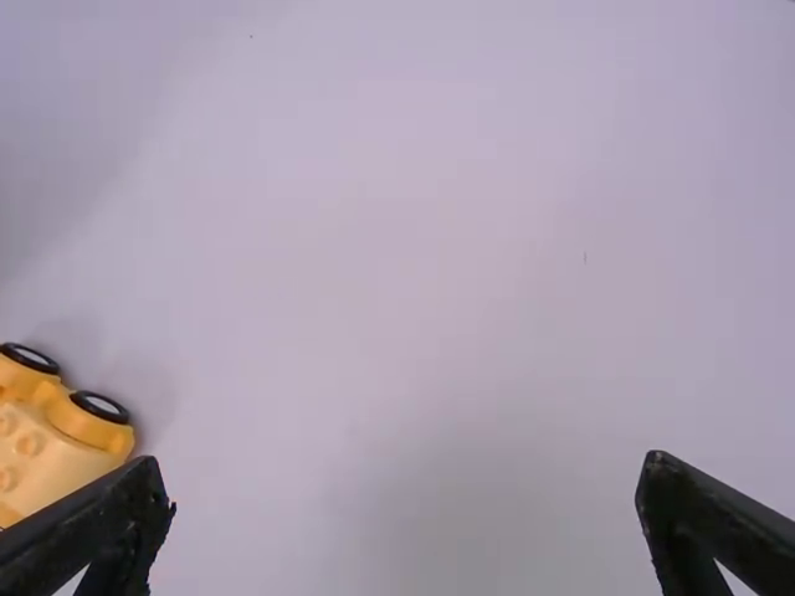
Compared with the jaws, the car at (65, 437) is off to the left.
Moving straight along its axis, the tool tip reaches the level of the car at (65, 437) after 3.5 in.
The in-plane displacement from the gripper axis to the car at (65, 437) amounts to 5.7 in left and 2.7 in down.
